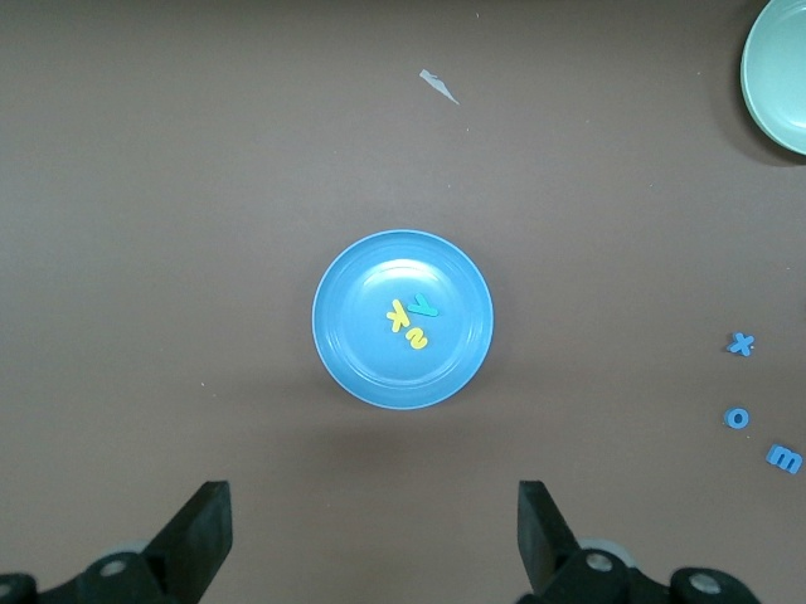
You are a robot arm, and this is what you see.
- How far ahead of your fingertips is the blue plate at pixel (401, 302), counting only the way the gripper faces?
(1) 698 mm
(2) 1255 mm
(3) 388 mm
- (3) 388 mm
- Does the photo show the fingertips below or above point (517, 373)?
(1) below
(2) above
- (1) below
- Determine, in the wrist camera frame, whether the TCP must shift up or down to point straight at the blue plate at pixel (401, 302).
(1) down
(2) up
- (2) up
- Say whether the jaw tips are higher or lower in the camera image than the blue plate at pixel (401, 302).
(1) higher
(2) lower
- (2) lower
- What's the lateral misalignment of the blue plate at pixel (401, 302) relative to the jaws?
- 3 mm right.
